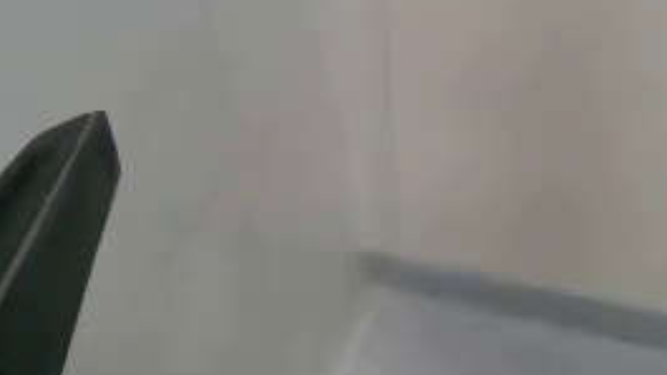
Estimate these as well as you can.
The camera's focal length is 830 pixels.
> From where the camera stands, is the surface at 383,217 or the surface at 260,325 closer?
The surface at 260,325
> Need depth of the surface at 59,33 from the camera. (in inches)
15.9 in
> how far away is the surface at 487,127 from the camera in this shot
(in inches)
28.2 in
